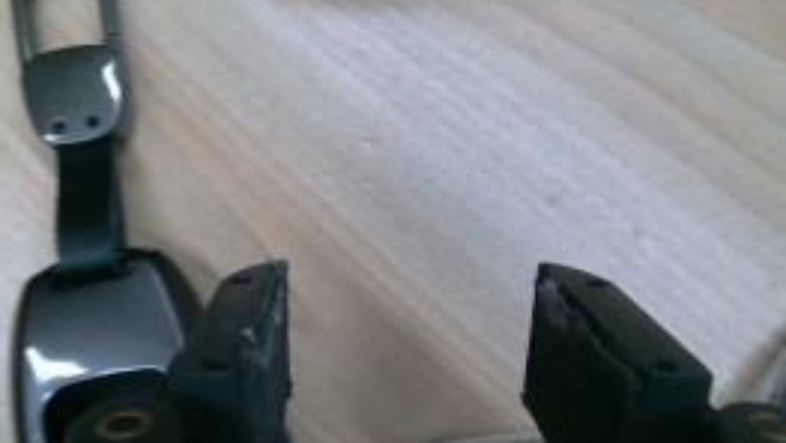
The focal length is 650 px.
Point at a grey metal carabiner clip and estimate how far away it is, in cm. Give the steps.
Position in the image: (76, 76)
Opposite edges: (22, 58), (117, 44)
Apparent size = √((117 − 22)² + (58 − 44)²) = 96 px
Real size ≈ 2.1 cm
Distance from the camera = focal length × real size ÷ apparent size = 650 × 2.1 ÷ 96 = 14.2 cm
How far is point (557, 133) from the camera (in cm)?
14.4
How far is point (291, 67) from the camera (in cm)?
14.2
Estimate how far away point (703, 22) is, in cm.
14.8
